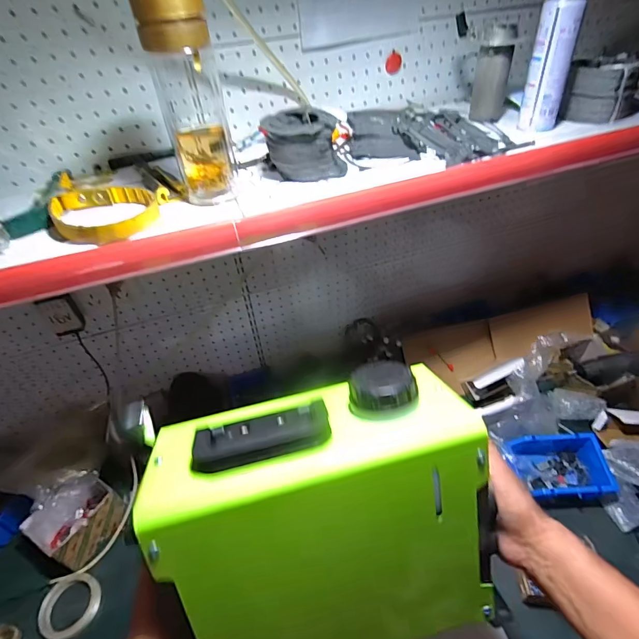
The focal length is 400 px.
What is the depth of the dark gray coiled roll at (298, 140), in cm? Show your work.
Endpoints: (259, 123), (337, 123)
Actual size ≈ 10.1 cm
Apparent size = 337 − 259 = 78 px
Distance = focal length × actual size ÷ apparent size = 400 × 10.1 ÷ 78 = 51.8 cm
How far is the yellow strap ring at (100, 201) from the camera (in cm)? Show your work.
Endpoints: (50, 219), (159, 210)
Actual size ≈ 13.1 cm
Apparent size = √((159 − 50)² + (219 − 210)²) = 109 px
Distance = focal length × actual size ÷ apparent size = 400 × 13.1 ÷ 109 = 48.1 cm
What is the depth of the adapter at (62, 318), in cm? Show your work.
Endpoints: (33, 303), (83, 330)
Actual size ≈ 10.4 cm
Apparent size = √((83 − 33)² + (330 − 303)²) = 57 px
Distance = focal length × actual size ÷ apparent size = 400 × 10.4 ÷ 57 = 73.0 cm
